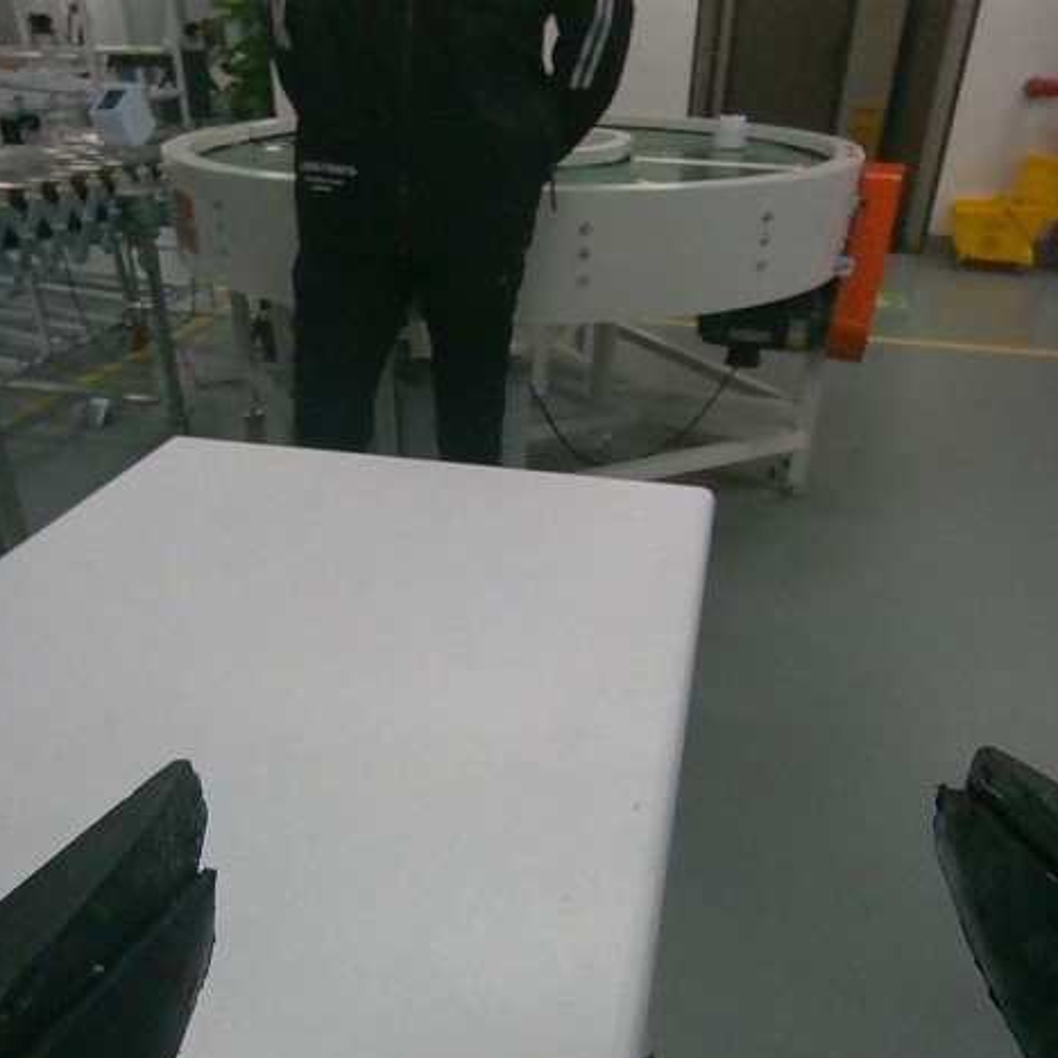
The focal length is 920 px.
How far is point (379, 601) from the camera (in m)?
0.618
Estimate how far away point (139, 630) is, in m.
0.589
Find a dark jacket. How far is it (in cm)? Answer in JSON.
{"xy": [381, 137], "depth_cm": 133.3}
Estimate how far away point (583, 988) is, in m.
0.364
